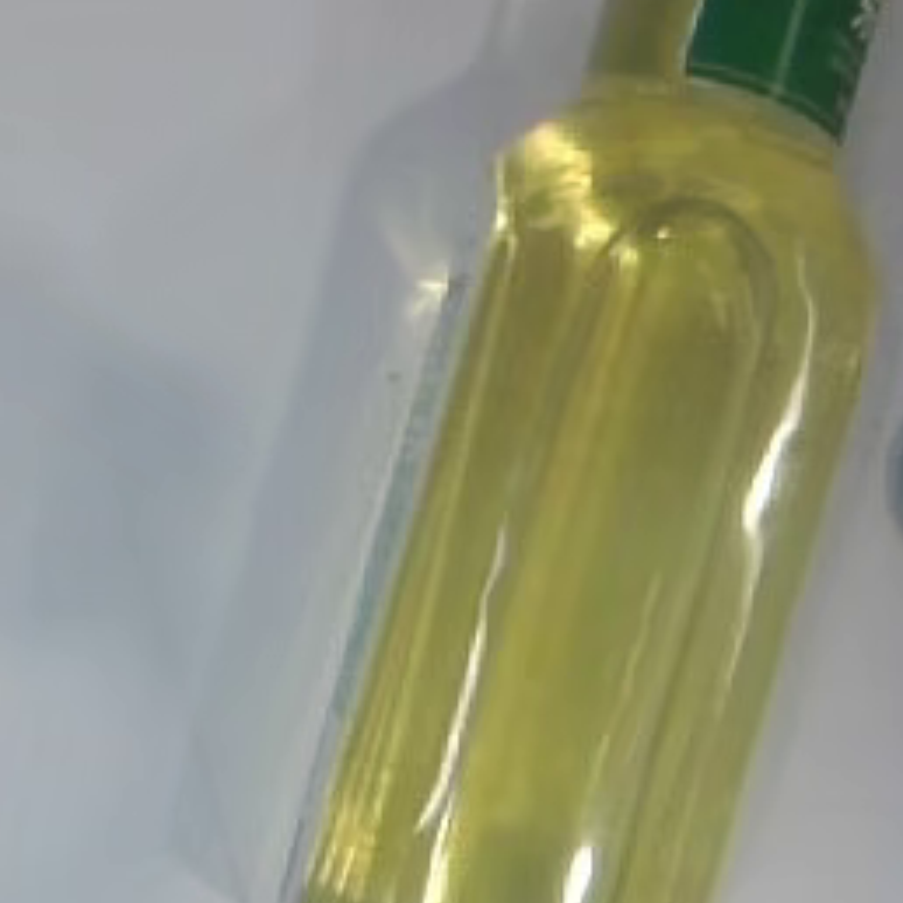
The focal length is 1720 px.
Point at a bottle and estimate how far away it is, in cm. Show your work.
Pixel: (512, 852)
Edge pixels: (446, 390), (823, 498)
Span in the image = √((823 − 446)² + (498 − 390)²) = 392 px
True span ≈ 5.7 cm
Depth = focal length × true span / span in the image = 1720 × 5.7 / 392 = 25.0 cm
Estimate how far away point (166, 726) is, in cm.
29.3
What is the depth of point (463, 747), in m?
0.238
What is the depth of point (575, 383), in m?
0.238
